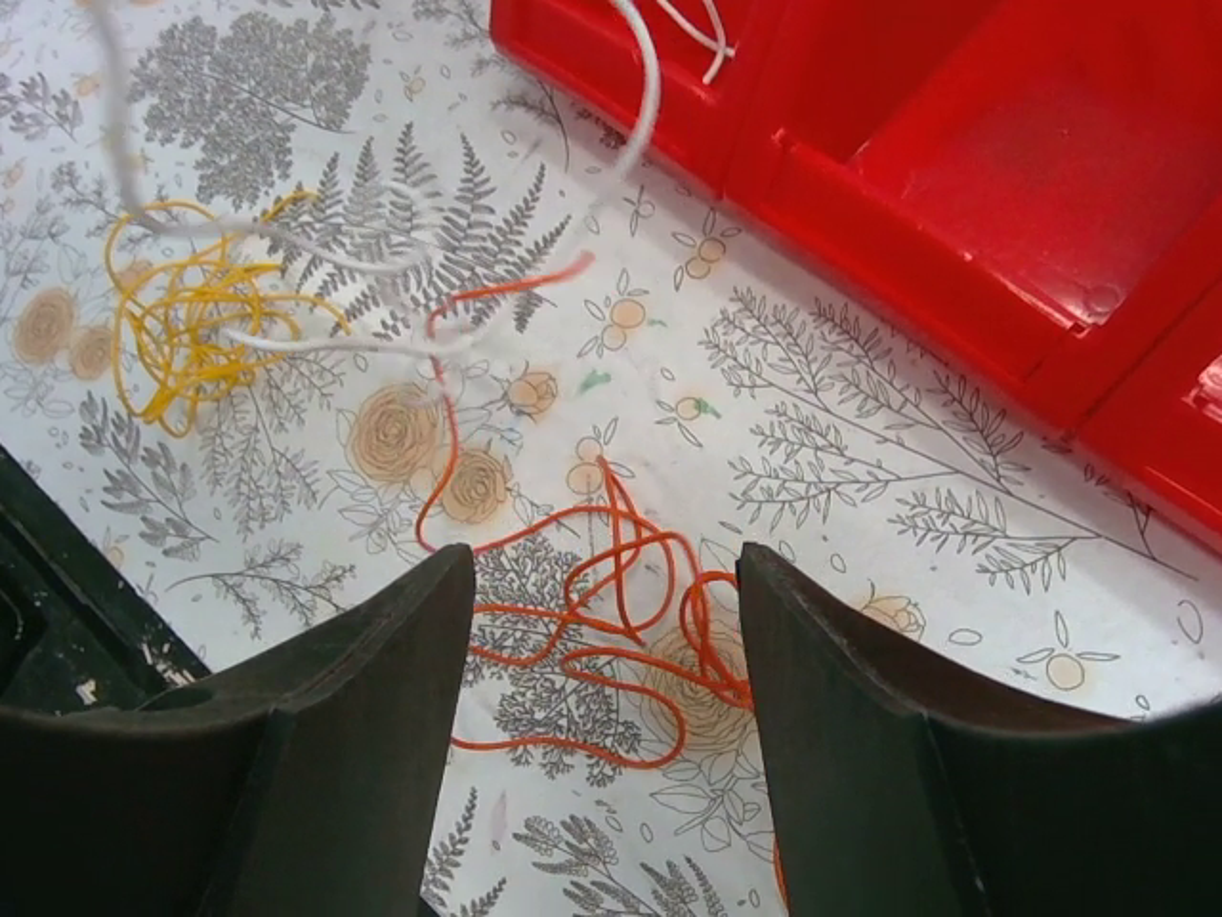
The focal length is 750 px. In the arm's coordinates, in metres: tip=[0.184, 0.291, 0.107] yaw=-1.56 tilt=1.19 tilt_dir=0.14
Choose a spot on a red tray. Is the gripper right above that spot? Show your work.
Red tray: pixel (999, 167)
Where the gripper would land: (699, 611)
Offset right in the image ≈ 0.102 m
Offset up in the image ≈ 0.135 m
Image right, in the arm's axes = (cos(yaw), sin(yaw)) = (cos(-1.56), sin(-1.56)) = (0.011, -1.000)
Image up, in the arm's axes = (-sin(yaw), cos(yaw)) = (1.000, 0.011)
Move = offset right × image right + offset up × image up = 0.102 × (0.011, -1.000) + 0.135 × (1.000, 0.011) = (0.136, -0.101) m
Goal = tip + move = (0.184, 0.291) + (0.136, -0.101) = (0.320, 0.190) m
Distance to move = √(0.136² + (-0.101)²) = 0.169 m
Lined up (within 0.02 m)? 0.169 ≥ 0.02, so no
